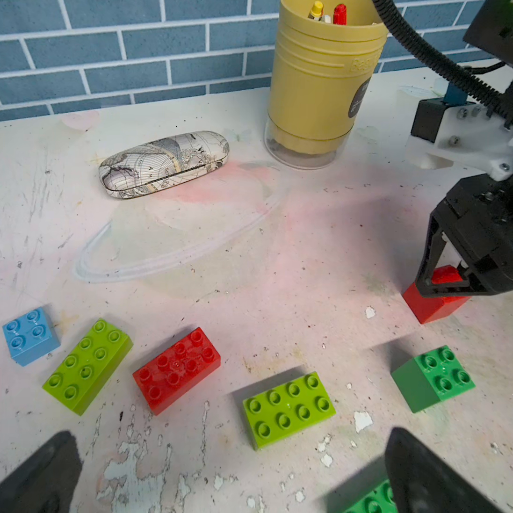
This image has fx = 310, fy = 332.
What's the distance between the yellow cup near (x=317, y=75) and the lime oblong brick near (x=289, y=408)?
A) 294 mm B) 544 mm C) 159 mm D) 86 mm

A

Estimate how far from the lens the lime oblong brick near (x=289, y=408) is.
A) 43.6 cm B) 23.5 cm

B

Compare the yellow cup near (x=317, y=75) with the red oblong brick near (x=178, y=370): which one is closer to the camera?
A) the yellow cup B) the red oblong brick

B

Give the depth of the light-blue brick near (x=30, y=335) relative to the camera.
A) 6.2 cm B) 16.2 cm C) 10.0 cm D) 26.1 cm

D

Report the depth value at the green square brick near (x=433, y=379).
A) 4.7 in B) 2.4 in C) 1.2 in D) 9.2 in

D

